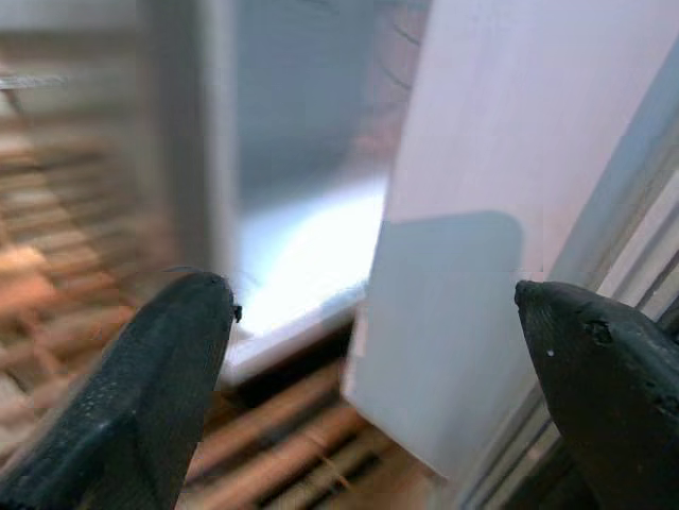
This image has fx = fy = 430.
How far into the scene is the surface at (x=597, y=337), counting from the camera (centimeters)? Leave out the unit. 7.2
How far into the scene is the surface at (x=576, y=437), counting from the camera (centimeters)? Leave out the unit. 8.1
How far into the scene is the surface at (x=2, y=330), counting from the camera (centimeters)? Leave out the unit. 30.3
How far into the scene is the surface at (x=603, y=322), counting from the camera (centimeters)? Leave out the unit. 7.2
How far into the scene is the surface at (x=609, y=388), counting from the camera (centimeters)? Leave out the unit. 6.9
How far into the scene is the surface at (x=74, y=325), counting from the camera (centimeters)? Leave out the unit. 31.5
